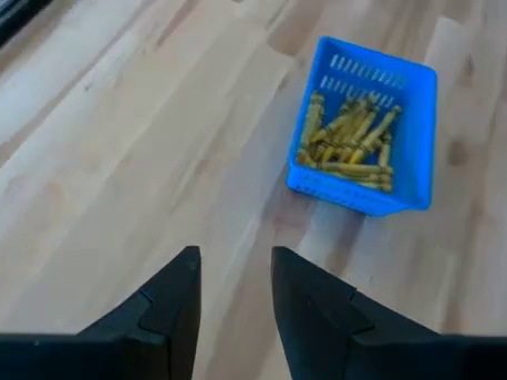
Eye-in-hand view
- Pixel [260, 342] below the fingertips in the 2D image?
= yes
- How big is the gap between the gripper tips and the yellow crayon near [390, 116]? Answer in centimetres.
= 32.1
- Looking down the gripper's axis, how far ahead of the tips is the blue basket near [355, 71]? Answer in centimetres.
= 28.0
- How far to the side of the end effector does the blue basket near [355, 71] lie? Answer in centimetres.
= 13.6 right
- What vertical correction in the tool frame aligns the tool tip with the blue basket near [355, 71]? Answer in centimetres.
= 5.7 up
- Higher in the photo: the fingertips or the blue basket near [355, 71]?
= the blue basket near [355, 71]
